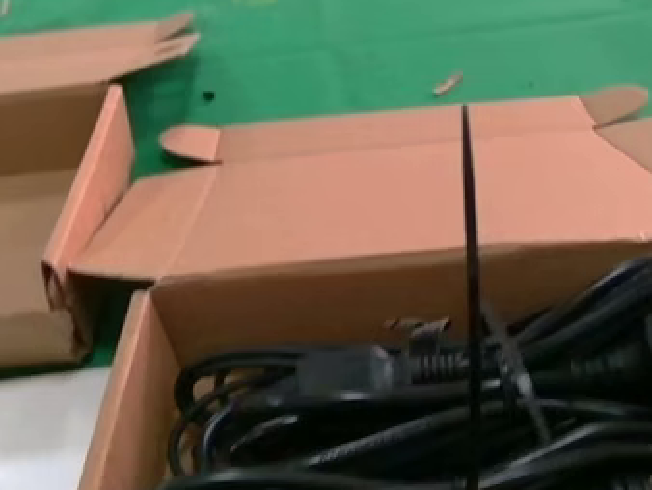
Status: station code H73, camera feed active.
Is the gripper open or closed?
Can't tell; no clear jaws are visible
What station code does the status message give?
H73
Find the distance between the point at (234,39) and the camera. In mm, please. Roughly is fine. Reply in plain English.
Somewhere near 614mm.
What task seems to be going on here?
Packing or unpacking black cables
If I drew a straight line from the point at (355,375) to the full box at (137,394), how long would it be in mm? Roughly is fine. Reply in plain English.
It's about 80mm.
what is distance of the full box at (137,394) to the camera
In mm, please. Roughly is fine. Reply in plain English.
It's 275mm away.
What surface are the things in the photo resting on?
They are on a surface that looks green, with a white area at the lower left.
